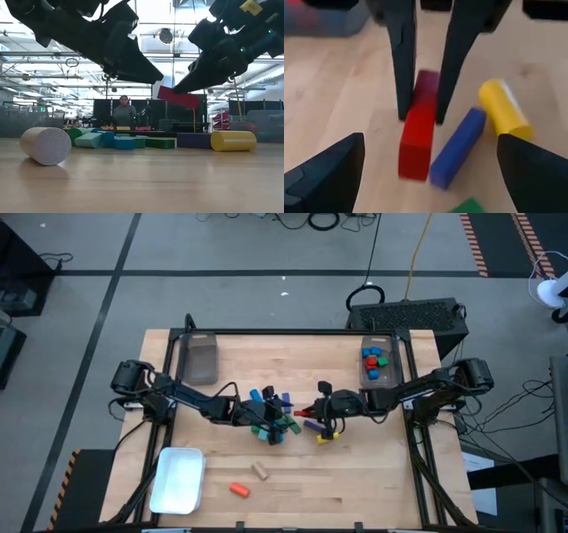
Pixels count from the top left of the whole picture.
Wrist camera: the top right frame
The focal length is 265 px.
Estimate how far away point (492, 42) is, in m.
0.342
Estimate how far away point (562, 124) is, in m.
0.244
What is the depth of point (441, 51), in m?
0.343
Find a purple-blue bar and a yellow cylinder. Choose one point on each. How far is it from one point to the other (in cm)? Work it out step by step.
Purple-blue bar: pixel (457, 146), depth ~ 21.9 cm
Yellow cylinder: pixel (503, 108), depth ~ 23.2 cm
Offset in the image plane ~ 5.4 cm
Depth offset = 23.2 - 21.9 = 1.3 cm
Straight-line distance = sqrt(offset in the image plane**2 + depth offset**2) = sqrt(5.4**2 + 1.3**2) = 5.6 cm
